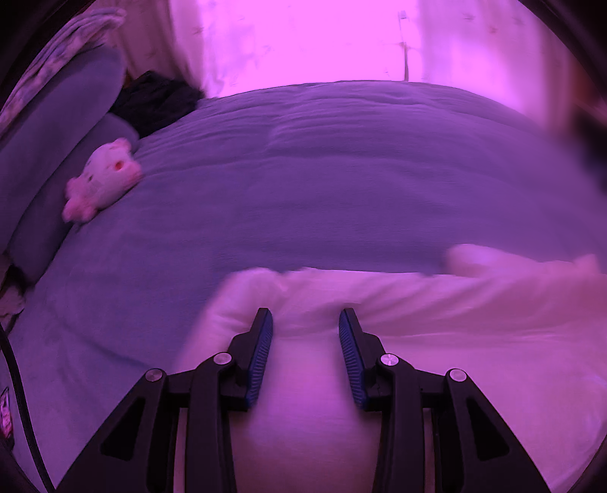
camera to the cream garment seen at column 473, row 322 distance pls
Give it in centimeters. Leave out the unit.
10.8
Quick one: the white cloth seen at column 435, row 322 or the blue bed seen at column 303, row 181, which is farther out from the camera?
blue bed
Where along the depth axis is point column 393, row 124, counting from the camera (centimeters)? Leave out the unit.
34.4
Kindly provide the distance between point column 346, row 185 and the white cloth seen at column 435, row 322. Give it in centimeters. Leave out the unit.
18.9
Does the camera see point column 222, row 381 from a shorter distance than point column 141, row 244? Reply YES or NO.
YES.
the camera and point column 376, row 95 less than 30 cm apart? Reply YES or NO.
NO.
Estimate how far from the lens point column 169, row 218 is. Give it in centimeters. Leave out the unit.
27.8
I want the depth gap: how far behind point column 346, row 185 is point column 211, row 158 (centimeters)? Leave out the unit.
10.9
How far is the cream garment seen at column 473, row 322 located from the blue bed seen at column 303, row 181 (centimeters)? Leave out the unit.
23.2
